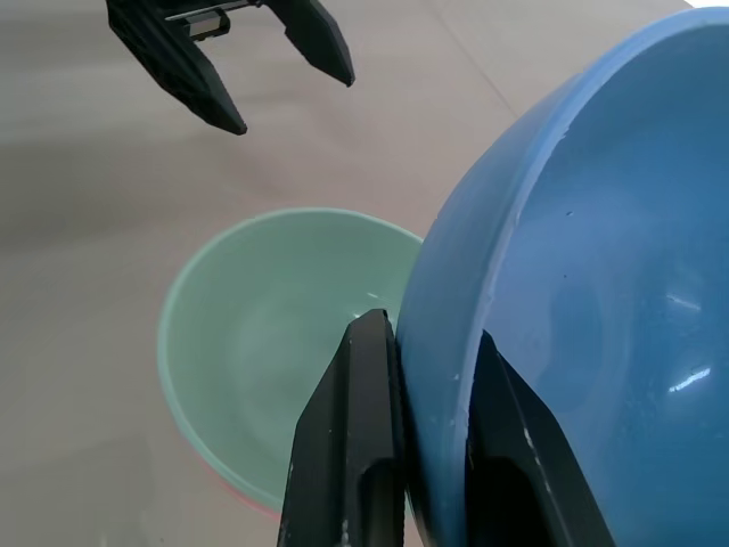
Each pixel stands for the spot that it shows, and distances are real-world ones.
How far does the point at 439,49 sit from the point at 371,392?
451 mm

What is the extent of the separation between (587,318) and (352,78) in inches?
7.52

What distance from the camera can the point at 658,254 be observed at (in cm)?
14.2

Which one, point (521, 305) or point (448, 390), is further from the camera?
point (521, 305)

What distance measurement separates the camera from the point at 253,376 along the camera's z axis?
0.639ft

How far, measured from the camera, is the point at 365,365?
68 mm

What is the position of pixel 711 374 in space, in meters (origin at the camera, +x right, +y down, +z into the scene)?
(0.117, 0.034, 0.147)

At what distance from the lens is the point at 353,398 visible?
0.062 m

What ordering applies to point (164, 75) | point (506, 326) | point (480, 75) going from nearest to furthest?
1. point (506, 326)
2. point (164, 75)
3. point (480, 75)

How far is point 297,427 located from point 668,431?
5.67 inches

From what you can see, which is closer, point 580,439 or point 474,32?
point 580,439

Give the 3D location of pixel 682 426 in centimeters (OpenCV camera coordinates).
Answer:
(10.8, 5.1, 14.7)

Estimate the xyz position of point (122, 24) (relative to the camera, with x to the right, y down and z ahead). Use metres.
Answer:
(-0.104, -0.110, 0.196)

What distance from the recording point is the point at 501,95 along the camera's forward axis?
0.417 m

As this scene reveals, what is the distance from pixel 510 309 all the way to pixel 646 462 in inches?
2.99

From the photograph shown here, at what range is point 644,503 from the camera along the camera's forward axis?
0.140 metres

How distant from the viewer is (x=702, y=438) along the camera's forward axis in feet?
0.475

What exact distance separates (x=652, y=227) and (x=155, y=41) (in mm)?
209

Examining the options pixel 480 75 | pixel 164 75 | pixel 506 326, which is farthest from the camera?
pixel 480 75

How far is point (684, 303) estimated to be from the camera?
14.7cm

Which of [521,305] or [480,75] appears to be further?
[480,75]

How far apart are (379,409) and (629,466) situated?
12.7cm

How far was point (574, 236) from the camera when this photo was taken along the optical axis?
13.0 centimetres
